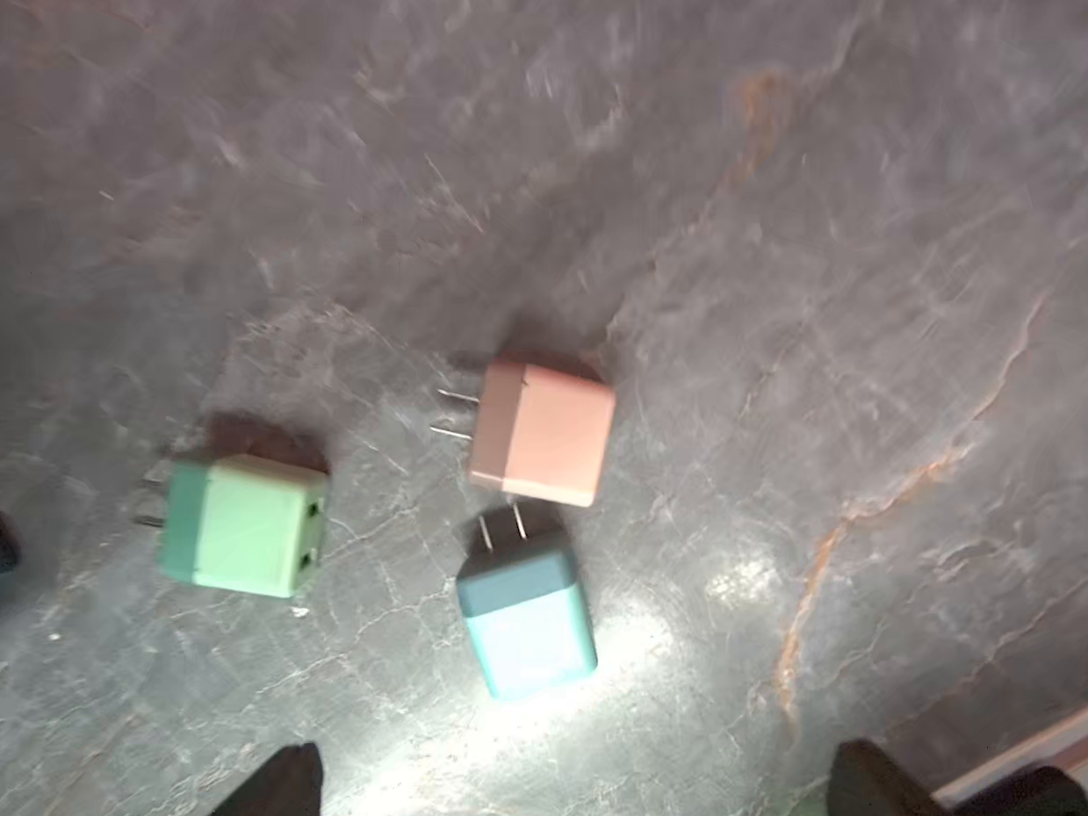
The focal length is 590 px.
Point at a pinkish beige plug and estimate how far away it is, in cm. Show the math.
Pixel: (544, 413)
Opposite edges: (477, 420), (605, 446)
Apparent size = sqrt((605 - 477)**2 + (446 - 420)**2) = 131 px
Real size ~ 4.4 cm
Distance = focal length * real size / apparent size = 590 * 4.4 / 131 = 19.8 cm
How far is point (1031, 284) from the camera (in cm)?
22.5
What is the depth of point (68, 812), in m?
0.235
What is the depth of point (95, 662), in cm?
23.1
